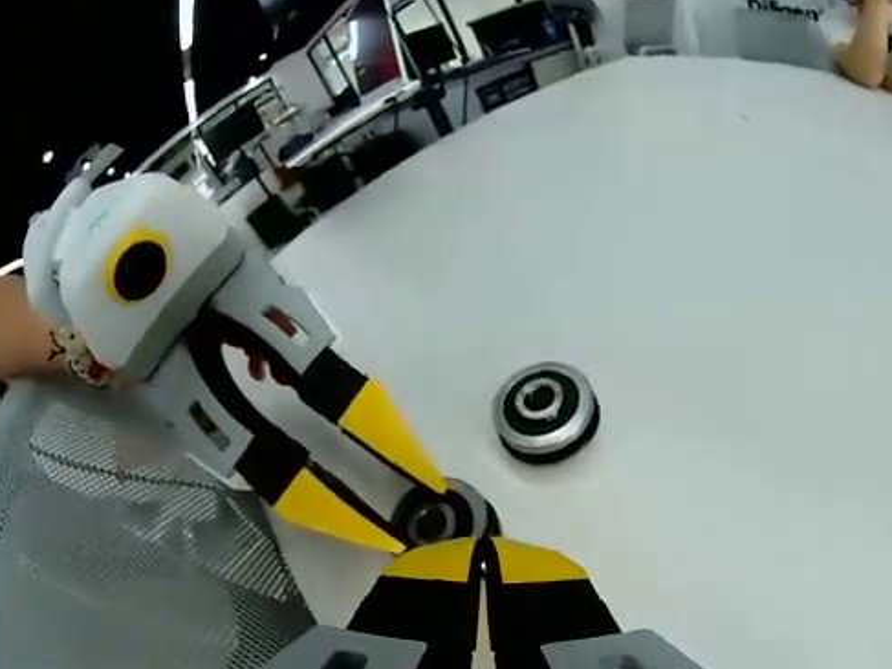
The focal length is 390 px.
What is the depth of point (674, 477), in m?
0.130
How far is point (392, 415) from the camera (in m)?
0.139
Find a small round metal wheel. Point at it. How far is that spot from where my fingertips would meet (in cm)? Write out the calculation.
Where the fingertips would meet: at (496, 525), depth: about 12.5 cm
Small round metal wheel: at (544, 407), depth: about 15.3 cm
Ahead = object depth - fingertip depth = 15.3 - 12.5 = 2.8 cm
Right of the fingertips: about 2.0 cm
Down from the fingertips: about -3.8 cm
Distance = sqrt(ahead^2 + right^2 + down^2) = sqrt(2.8^2 + 2.0^2 + (-3.8)^2) = 5.1 cm
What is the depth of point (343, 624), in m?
0.129
